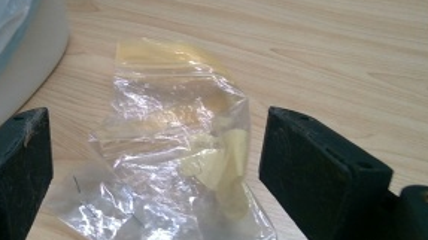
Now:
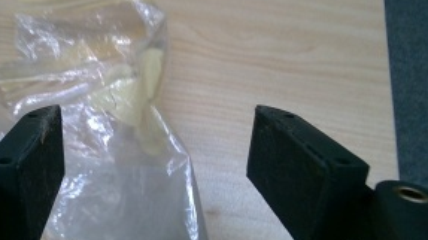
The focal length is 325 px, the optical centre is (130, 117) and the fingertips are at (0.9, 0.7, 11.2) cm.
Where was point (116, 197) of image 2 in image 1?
out of view
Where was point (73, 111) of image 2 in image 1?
[164, 171]
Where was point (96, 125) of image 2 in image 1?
[183, 186]
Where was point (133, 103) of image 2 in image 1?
[217, 171]
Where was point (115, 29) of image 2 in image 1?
[199, 100]
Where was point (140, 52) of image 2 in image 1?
[226, 128]
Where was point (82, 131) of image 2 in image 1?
[170, 189]
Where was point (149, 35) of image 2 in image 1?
[233, 113]
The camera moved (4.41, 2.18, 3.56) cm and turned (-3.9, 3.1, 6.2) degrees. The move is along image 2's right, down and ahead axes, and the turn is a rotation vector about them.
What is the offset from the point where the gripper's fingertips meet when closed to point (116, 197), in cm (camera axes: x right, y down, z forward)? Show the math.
Same point in image 1: out of view, so can't triangulate
Depth ≈ 15.8 cm
Right of the camera = (x − centre x) × depth ÷ focal length = (116 − 130) × 15.8 ÷ 325 = -0.7 cm
Down from the camera = (y − centre y) × depth ÷ focal length = (197 − 117) × 15.8 ÷ 325 = 3.9 cm
From the fingertips = (right, down, depth) − fingertips = (-0.7, 3.9, 15.8) − (0.9, 0.7, 11.2) = (-1.6, 3.2, 4.6) cm
Between the fingers? no
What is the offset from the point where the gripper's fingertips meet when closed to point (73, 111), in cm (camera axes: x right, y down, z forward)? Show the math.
Same point in image 1: (164, 171)
Lens distortion: small
Without the rotation = (164, 171) rotated by (3.9, -3.1, -6.2) degrees = (150, 145)
Parallax in x = 150 − 73 = 77 px
Pixels from centre = 150 − 130 = 20 px
Depth = (focal length × move right − pixels from centre × move ahead) ÷ parallax = (325 × 4.41 − 20 × 3.56) ÷ 77 = (1433.25 − 71.2) ÷ 77 = 1362.05 ÷ 77 = 17.7 cm
Right of the camera = (x − centre x) × depth ÷ focal length = (73 − 130) × 17.7 ÷ 325 = -3.1 cm
Down from the camera = (y − centre y) × depth ÷ focal length = (111 − 117) × 17.7 ÷ 325 = -0.3 cm
From the fingertips = (right, down, depth) − fingertips = (-3.1, -0.3, 17.7) − (0.9, 0.7, 11.2) = (-4.0, -1.0, 6.5) cm
Between the fingers? no
